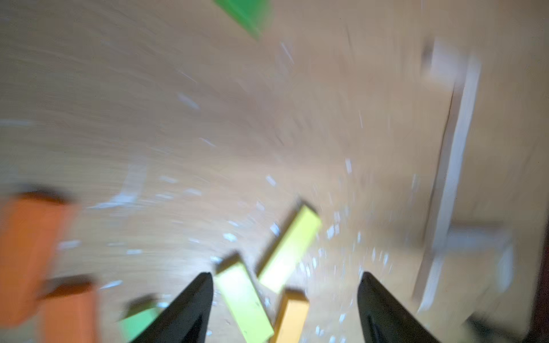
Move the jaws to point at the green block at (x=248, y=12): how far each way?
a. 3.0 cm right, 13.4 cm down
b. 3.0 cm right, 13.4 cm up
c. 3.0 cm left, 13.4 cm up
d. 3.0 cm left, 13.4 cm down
c. 3.0 cm left, 13.4 cm up

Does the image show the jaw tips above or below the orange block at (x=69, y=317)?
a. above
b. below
a. above

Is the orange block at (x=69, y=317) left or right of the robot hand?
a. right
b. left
b. left

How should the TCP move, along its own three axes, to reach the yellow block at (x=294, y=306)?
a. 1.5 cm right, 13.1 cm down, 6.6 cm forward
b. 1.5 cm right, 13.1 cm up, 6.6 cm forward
a. 1.5 cm right, 13.1 cm down, 6.6 cm forward

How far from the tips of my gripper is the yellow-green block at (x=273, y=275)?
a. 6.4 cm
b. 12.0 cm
b. 12.0 cm

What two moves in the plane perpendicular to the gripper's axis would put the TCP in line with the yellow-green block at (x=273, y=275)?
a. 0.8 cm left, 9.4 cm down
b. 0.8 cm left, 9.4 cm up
a. 0.8 cm left, 9.4 cm down

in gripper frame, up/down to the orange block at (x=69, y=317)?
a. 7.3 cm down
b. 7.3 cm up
a. 7.3 cm down

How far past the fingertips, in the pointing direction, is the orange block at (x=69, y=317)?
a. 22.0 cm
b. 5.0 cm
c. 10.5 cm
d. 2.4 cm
d. 2.4 cm

